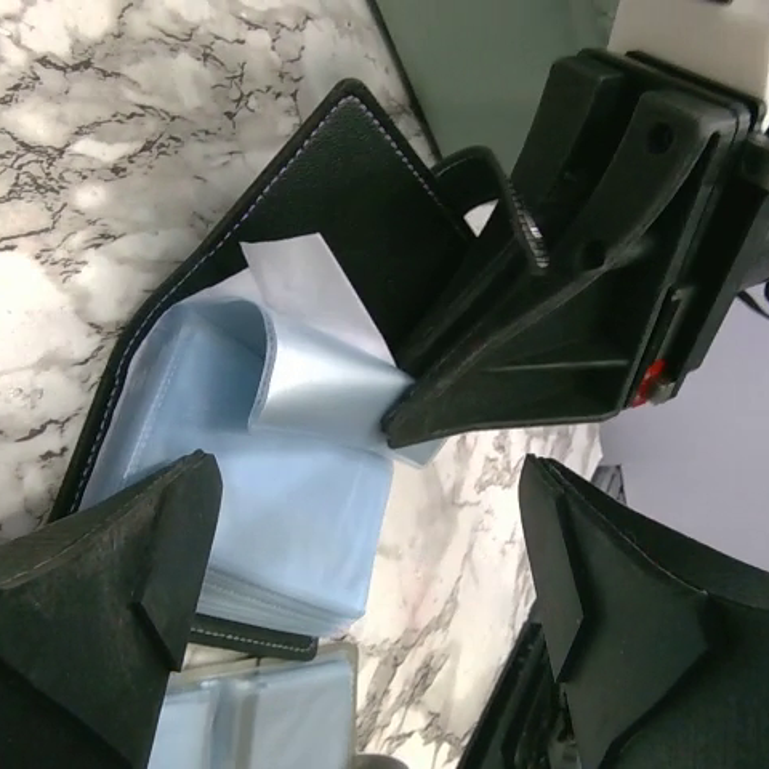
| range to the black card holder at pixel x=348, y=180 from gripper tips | 77 millimeters |
